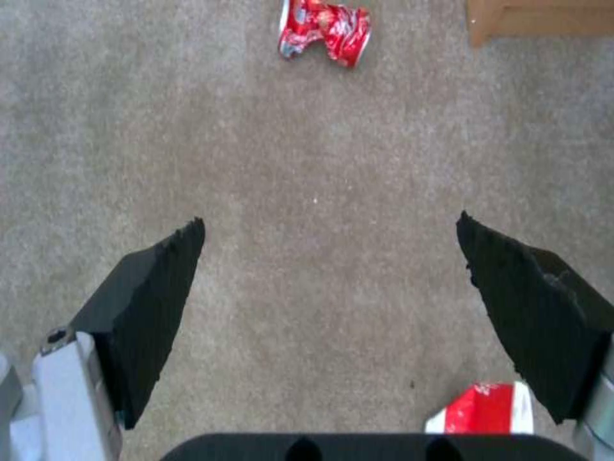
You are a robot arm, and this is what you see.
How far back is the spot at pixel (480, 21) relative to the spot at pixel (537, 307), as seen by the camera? Approx. 32.3 cm.
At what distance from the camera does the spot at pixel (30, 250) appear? Approx. 41.9 cm.
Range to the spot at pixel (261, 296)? Approx. 39.5 cm.
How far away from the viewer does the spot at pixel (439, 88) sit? Approx. 42.3 cm.
